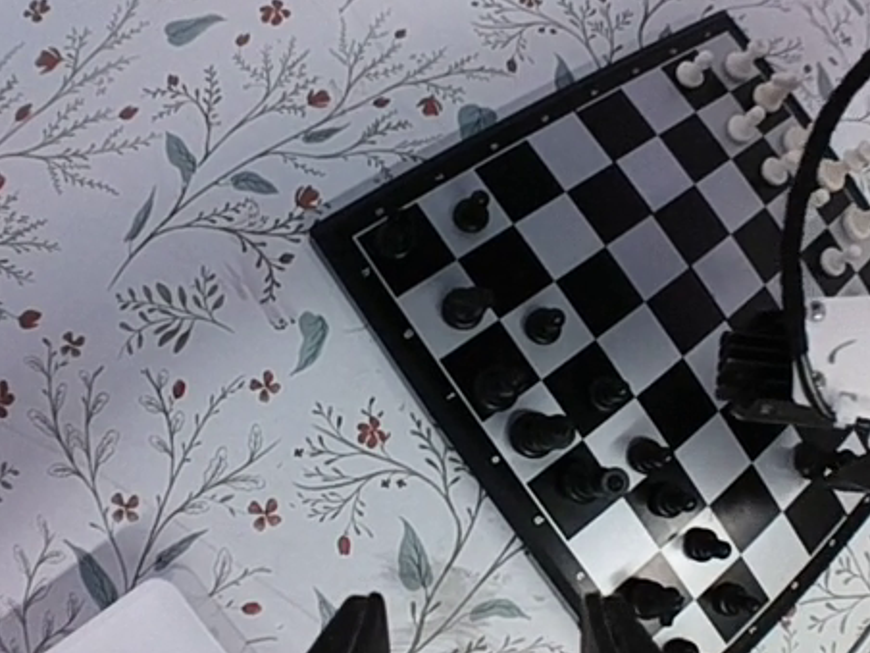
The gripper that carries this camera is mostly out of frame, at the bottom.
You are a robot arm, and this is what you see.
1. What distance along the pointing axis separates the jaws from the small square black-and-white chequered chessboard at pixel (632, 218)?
0.231 m or so.
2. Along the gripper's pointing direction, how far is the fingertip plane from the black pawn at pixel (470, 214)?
That'd be 0.210 m.
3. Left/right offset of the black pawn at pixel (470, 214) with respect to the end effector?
For the black pawn at pixel (470, 214): 0.007 m to the left.
